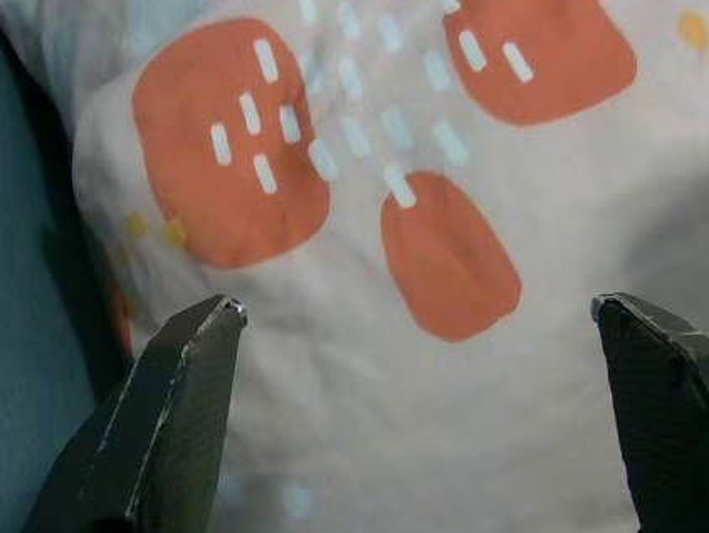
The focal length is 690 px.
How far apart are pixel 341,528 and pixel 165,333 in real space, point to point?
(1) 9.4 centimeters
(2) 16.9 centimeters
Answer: 2
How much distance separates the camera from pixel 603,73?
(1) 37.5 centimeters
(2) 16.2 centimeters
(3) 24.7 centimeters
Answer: 3
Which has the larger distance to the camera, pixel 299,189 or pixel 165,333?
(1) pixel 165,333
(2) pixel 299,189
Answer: 2
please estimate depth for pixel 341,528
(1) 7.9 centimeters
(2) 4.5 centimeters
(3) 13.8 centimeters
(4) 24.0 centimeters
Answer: 4
